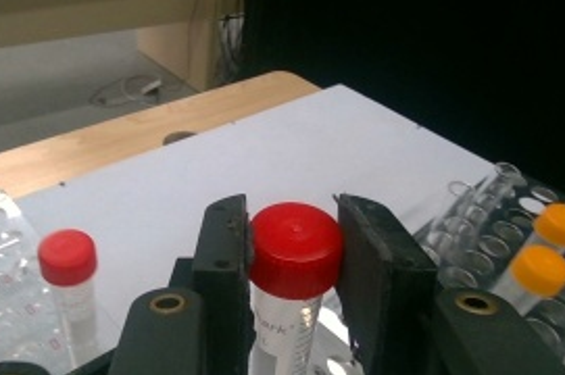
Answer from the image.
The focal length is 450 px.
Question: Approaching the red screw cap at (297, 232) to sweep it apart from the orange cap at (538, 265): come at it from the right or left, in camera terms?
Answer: right

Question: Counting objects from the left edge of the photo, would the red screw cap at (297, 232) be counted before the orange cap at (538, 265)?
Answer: yes

